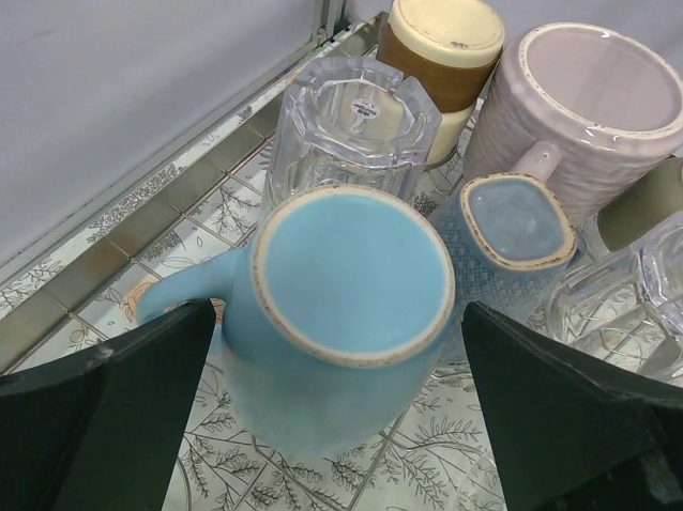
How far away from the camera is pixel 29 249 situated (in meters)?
0.299

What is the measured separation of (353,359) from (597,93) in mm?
200

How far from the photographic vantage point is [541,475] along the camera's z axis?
3.58 inches

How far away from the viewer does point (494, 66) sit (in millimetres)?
231

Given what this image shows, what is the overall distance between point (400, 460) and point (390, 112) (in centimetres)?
18.5

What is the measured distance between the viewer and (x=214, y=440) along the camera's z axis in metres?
0.224

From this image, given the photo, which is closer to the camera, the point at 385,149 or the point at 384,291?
the point at 384,291

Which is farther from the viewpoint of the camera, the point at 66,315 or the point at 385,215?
the point at 66,315

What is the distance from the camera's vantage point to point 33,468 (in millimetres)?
68

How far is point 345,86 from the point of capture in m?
0.178

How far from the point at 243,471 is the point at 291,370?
5.70 inches

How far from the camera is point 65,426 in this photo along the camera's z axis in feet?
0.245

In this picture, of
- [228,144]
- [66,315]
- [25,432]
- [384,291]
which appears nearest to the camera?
[25,432]

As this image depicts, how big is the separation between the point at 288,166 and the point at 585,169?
146 millimetres

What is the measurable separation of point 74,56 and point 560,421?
322 millimetres

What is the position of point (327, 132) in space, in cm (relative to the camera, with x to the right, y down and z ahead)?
(-0.6, -4.8, 16.2)

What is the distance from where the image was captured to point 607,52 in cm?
22.6

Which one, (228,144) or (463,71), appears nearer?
(463,71)

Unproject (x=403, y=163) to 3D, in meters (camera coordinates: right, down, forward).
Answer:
(0.024, -0.036, 0.163)

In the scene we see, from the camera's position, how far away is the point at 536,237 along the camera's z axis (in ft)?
0.496

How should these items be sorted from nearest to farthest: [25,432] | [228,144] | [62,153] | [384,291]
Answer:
[25,432] → [384,291] → [228,144] → [62,153]

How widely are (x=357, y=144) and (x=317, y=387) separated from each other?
0.310 ft

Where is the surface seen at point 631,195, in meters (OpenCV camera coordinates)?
(0.177, -0.037, 0.251)
